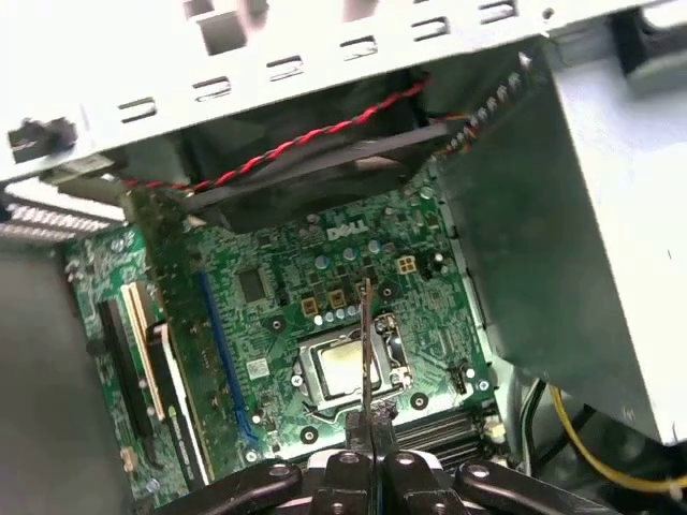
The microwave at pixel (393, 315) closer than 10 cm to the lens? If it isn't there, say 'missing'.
missing
